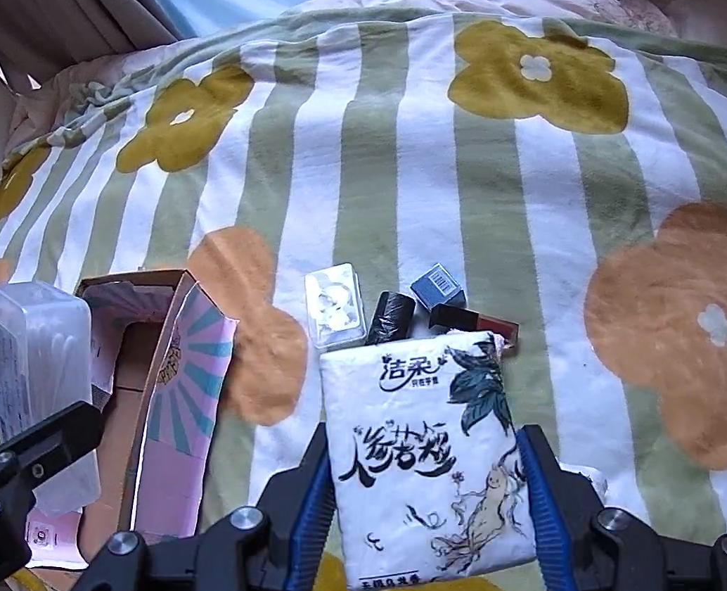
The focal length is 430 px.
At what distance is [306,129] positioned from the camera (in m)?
0.537

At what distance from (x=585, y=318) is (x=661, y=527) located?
0.212 meters

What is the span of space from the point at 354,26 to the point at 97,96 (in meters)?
0.660

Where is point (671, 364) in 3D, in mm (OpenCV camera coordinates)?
(284, 60, 321)

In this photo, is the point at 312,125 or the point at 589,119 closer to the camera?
the point at 589,119

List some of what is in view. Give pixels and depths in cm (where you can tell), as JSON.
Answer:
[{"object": "striped floral blanket", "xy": [567, 199], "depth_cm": 42.1}, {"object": "red-black lipstick", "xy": [475, 322]}, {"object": "black roll", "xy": [392, 316], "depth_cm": 40.5}, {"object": "clear small case", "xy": [336, 304]}, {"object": "white tissue pack", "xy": [433, 466], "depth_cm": 9.3}, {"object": "dark blue box", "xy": [440, 287], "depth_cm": 40.0}]

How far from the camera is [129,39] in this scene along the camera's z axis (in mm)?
855

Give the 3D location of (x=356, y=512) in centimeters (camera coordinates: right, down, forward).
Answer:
(-0.3, 5.1, 9.2)

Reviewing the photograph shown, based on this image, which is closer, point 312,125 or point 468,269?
point 468,269

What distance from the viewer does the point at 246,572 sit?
0.214 feet

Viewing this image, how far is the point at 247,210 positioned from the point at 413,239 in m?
0.221

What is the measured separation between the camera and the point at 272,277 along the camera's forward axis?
1.582ft

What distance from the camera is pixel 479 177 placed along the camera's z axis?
0.458 m

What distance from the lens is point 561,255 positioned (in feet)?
1.332

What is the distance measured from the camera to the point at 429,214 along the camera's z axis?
0.464m

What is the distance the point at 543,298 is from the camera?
1.302ft

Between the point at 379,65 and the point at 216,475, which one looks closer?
the point at 216,475

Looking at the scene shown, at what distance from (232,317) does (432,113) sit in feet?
1.099
